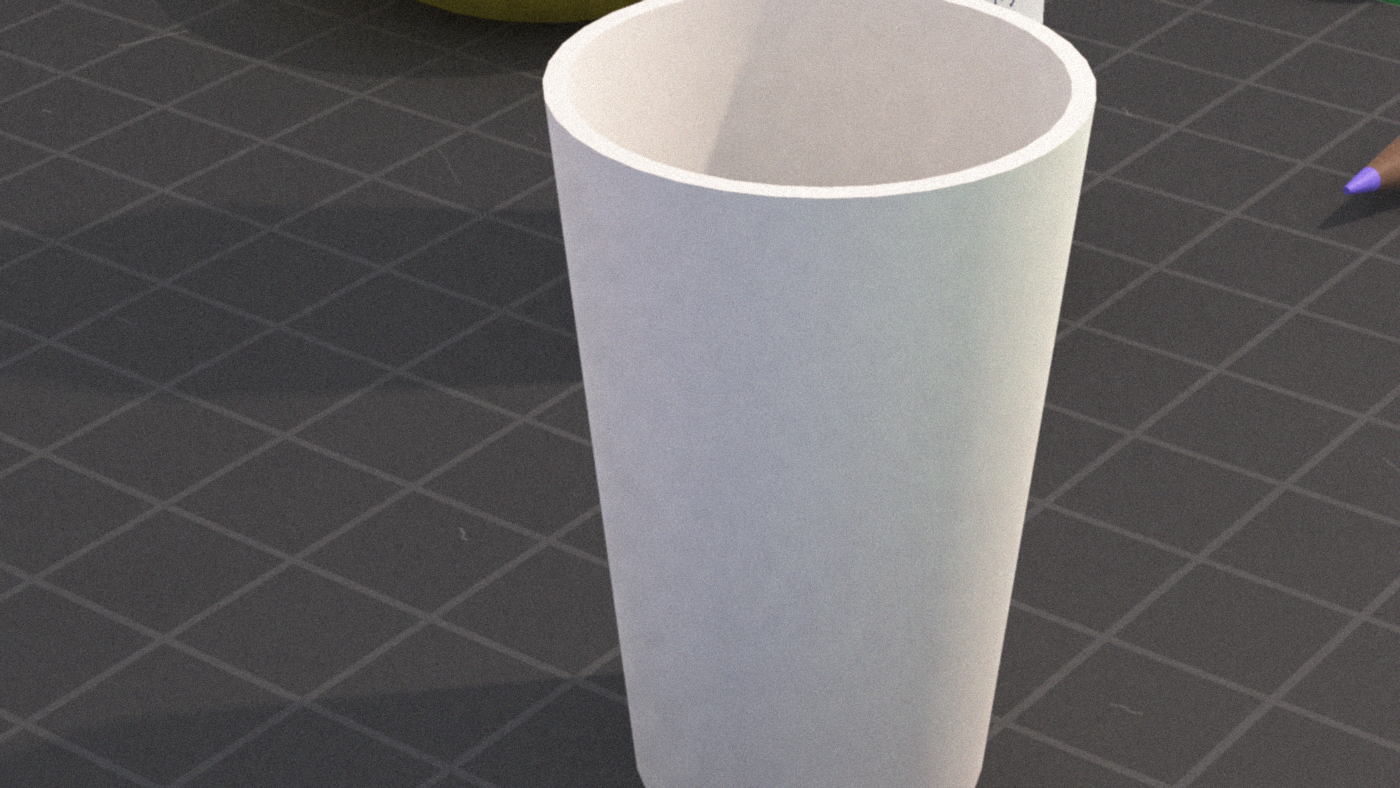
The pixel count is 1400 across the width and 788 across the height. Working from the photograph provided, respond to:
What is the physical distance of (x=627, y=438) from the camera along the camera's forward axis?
1.424ft

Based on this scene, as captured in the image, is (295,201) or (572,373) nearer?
(572,373)

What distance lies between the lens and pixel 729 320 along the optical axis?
41.1 cm

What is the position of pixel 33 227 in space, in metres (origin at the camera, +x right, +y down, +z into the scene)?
(-0.125, -0.031, 0.632)

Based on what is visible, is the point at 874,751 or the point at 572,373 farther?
the point at 572,373

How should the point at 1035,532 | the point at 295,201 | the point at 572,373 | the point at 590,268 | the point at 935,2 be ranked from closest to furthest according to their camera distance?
the point at 590,268
the point at 935,2
the point at 1035,532
the point at 572,373
the point at 295,201

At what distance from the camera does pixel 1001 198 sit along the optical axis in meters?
0.408

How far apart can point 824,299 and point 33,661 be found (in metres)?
0.157

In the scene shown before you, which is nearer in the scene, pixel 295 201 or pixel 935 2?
pixel 935 2

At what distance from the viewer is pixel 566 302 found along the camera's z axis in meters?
0.604

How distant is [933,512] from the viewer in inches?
16.93

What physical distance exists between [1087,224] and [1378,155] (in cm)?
5.7

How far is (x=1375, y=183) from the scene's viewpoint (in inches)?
24.74

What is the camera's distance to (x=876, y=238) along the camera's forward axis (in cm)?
40.3

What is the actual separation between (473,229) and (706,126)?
0.174 meters

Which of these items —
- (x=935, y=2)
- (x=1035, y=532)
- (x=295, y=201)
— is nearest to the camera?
(x=935, y=2)

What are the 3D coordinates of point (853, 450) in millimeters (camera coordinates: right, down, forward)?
(19, 7, 420)

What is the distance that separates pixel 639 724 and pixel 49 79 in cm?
28.3

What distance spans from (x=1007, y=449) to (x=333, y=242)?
22.3cm

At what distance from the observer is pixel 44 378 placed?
580mm

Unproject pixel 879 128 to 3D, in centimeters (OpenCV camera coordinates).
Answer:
(2.5, -3.7, 46.5)

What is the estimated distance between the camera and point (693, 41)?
0.457 meters

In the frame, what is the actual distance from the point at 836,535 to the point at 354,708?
96 millimetres
